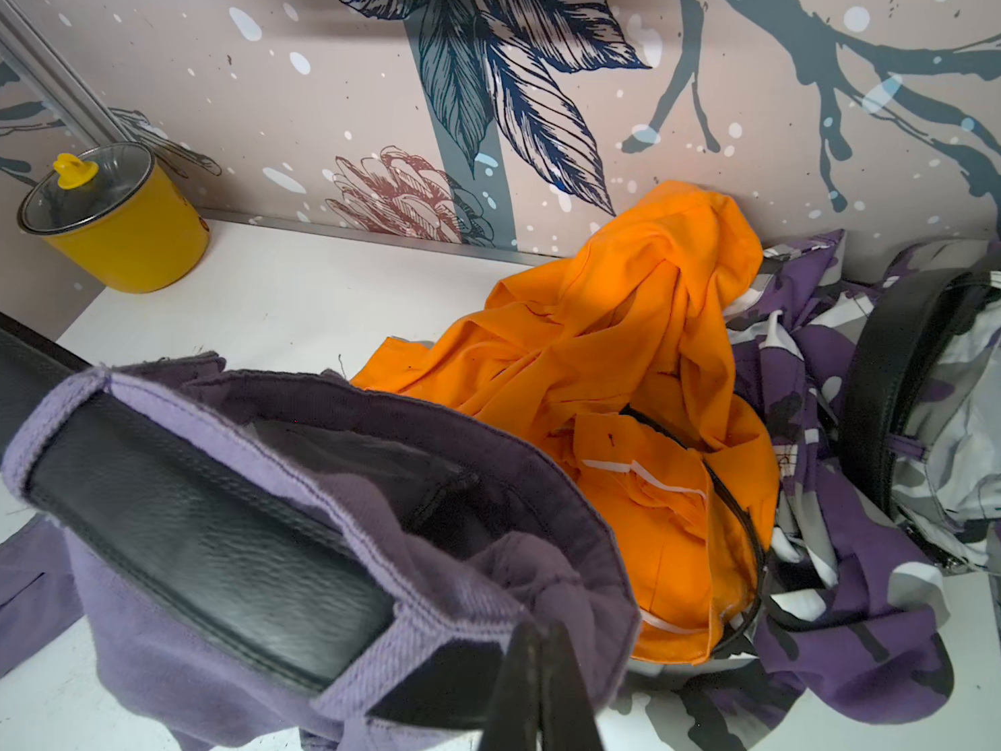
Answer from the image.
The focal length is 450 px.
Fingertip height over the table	0.33 meters
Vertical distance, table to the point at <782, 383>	0.10 meters
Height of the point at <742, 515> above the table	0.07 meters
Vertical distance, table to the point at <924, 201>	0.10 meters
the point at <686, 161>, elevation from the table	0.12 meters
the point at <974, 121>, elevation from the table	0.18 meters
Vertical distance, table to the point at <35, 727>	0.00 meters
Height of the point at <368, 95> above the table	0.17 meters
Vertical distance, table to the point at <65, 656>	0.00 meters
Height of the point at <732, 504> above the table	0.07 meters
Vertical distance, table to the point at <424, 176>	0.07 meters
